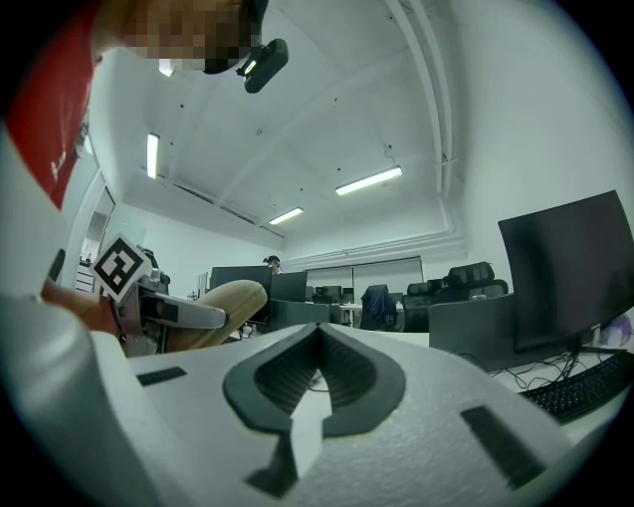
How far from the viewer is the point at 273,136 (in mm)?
1984

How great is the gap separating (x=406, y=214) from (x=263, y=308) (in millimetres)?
3475

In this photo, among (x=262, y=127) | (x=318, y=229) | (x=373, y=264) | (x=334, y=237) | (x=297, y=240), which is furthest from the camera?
(x=297, y=240)

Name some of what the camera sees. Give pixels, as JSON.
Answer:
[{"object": "glasses case", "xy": [220, 302]}]

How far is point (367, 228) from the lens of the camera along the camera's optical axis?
365.5cm

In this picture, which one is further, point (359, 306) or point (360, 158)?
point (359, 306)

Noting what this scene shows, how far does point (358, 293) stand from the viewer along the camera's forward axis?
3735 millimetres

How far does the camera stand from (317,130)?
6.510 feet

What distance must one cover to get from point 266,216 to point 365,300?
4.118 metres

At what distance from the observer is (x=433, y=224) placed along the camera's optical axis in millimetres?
2675

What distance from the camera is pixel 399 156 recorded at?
2.253 meters

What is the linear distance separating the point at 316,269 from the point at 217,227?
3.282 meters

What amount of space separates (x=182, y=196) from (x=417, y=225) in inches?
236.03

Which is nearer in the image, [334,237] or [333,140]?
[333,140]

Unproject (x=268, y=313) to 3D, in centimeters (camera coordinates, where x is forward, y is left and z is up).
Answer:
(81.3, 28.1, -34.5)

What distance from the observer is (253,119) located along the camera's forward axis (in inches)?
69.11

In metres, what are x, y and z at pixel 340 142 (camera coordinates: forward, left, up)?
(2.178, -0.403, 1.870)

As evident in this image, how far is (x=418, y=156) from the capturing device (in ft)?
6.885
